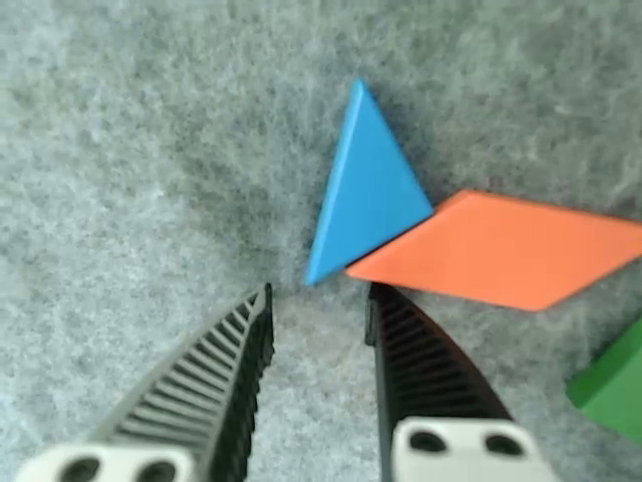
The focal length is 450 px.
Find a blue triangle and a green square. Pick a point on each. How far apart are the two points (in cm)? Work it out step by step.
Blue triangle: pixel (370, 192), depth ≈ 10.0 cm
Green square: pixel (612, 382), depth ≈ 12.2 cm
Offset in the image plane ≈ 8.3 cm
Depth offset = 12.2 − 10.0 = 2.2 cm
Straight-line distance = √(offset in the image plane² + depth offset²) = √(8.3² + 2.2²) = 8.6 cm
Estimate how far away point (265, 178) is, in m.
0.107
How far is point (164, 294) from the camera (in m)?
0.119
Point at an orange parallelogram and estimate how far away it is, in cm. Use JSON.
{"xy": [502, 250], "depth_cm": 10.5}
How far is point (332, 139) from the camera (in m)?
0.104
